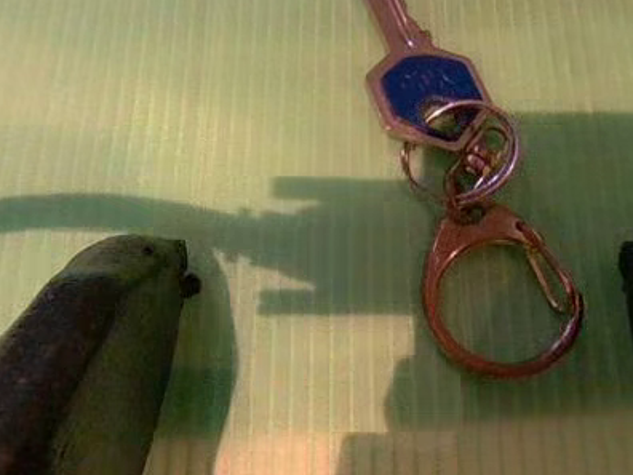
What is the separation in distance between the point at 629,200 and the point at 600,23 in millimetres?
37

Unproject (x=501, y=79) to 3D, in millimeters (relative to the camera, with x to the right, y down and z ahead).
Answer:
(34, -29, 117)

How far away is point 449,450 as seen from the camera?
0.099m

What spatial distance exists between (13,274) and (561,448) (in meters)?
0.092

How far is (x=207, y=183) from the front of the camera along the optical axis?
115 millimetres

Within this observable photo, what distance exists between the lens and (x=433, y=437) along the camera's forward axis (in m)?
0.099

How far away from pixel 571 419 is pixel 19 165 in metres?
0.102

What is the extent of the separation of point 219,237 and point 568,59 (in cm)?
7.2

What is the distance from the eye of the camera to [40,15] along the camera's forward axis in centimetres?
12.9

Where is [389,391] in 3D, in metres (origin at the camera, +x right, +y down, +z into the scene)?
(0.011, 0.024, 0.102)

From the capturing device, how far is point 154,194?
0.378ft

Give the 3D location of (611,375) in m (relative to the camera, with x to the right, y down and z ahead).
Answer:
(0.046, 0.021, 0.100)

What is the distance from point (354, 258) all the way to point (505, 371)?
3.0cm

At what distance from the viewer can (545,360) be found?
99mm

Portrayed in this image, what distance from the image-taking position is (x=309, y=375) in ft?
0.339

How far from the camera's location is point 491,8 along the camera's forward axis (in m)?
0.122

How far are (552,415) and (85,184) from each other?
0.285 feet

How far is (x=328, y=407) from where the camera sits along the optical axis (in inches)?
4.01
